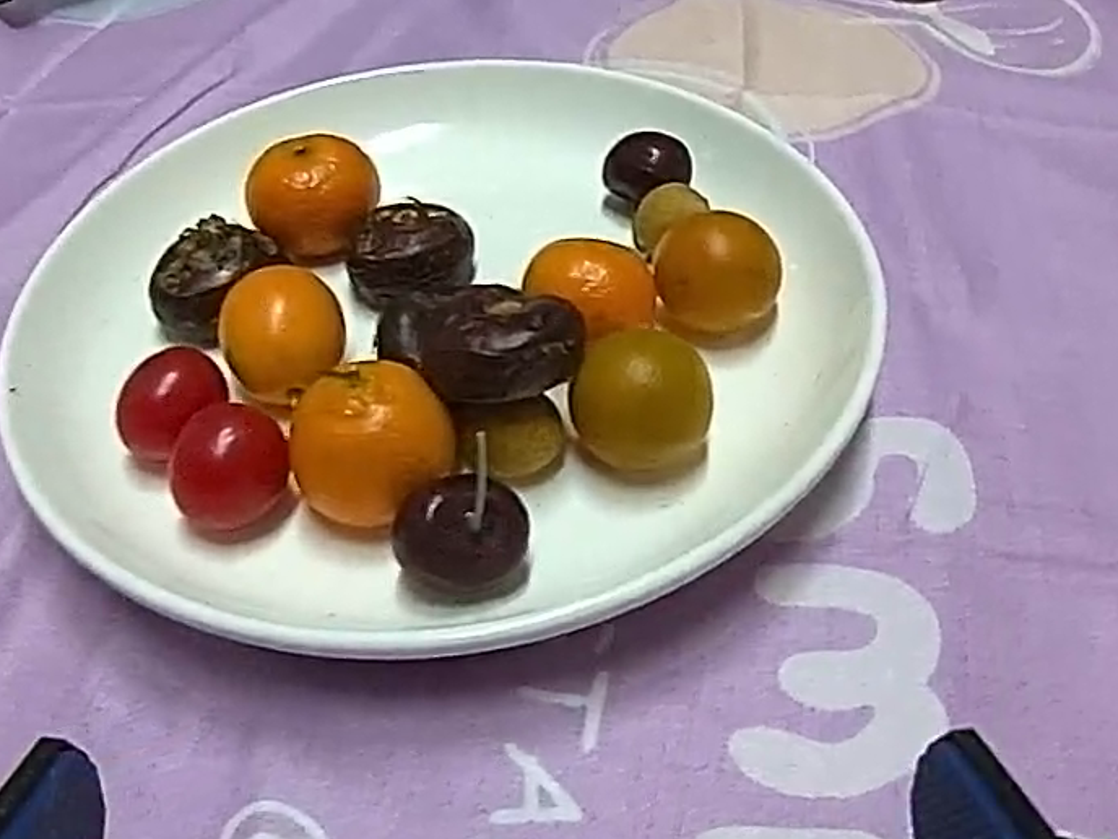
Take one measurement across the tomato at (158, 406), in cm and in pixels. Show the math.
Physical size ≈ 3.3 cm
Opposite edges: (123, 444), (207, 355)
Size in pixels = √((207 − 123)² + (444 − 355)²) = 122 px
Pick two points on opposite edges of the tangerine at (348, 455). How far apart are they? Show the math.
Physical size ≈ 4.0 cm
Opposite edges: (303, 497), (426, 384)
Size in pixels = √((426 − 303)² + (497 − 384)²) = 167 px
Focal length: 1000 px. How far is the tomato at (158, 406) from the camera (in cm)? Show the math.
Distance from the camera = focal length × physical size / size in pixels = 1000 × 3.3 / 122 = 27.0 cm
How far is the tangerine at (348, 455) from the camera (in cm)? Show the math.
Distance from the camera = focal length × physical size / size in pixels = 1000 × 4.0 / 167 = 24.0 cm
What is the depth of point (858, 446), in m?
0.264
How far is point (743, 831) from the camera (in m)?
0.197
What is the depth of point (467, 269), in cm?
30.7
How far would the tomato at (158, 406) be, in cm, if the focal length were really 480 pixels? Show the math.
Distance from the camera = focal length × physical size / size in pixels = 480 × 3.3 / 122 = 13.0 cm
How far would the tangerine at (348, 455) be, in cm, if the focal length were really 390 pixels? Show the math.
Distance from the camera = focal length × physical size / size in pixels = 390 × 4.0 / 167 = 9.3 cm
